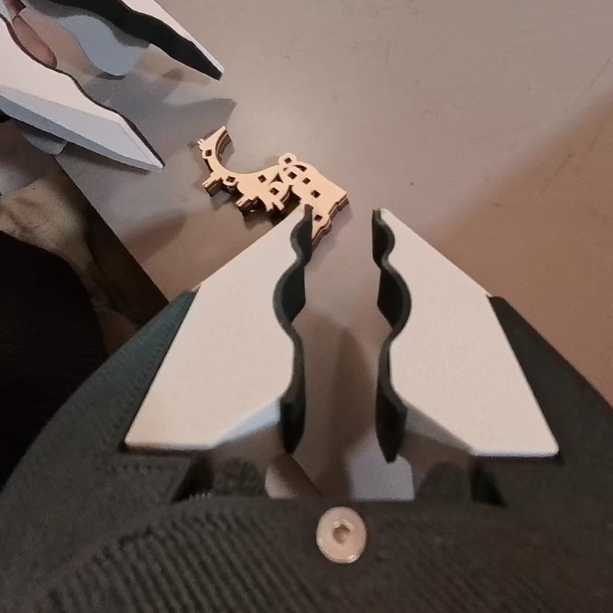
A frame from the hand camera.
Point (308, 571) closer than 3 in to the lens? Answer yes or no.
Yes
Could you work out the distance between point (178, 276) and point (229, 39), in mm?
163 mm
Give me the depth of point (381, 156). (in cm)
19.9 cm
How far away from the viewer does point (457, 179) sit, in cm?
18.7 cm
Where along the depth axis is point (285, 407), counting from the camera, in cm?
7.4 cm
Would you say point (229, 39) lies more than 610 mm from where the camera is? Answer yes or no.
No
